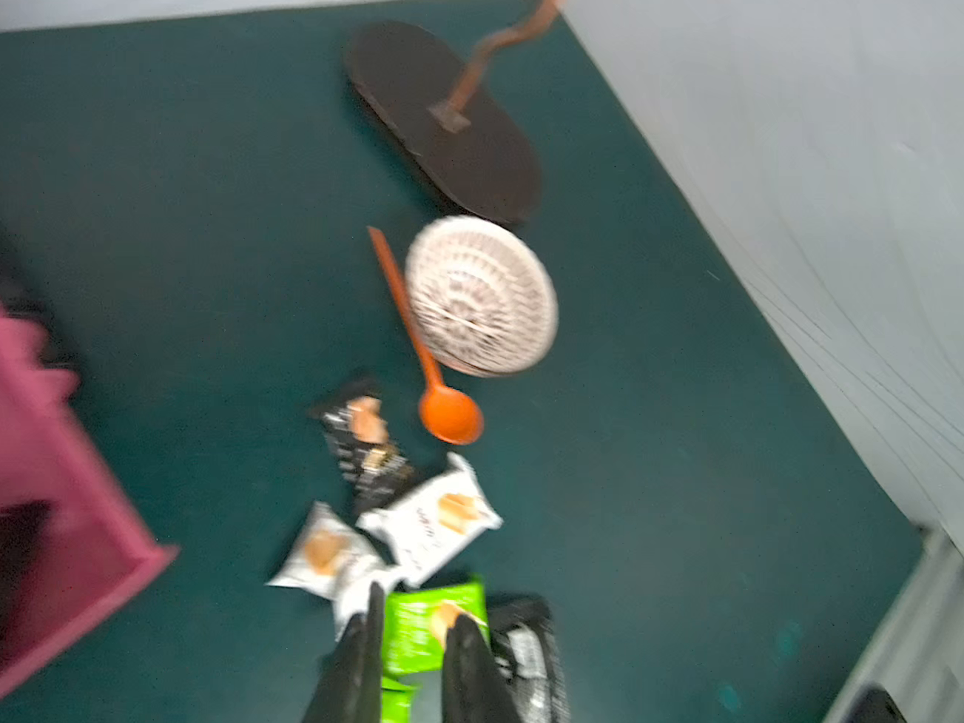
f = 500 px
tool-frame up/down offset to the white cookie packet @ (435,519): 14.6 centimetres down
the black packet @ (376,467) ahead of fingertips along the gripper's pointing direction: 20.5 centimetres
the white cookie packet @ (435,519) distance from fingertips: 23.9 centimetres
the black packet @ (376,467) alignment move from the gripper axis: 2.8 centimetres left / 11.9 centimetres down
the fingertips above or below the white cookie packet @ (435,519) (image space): below
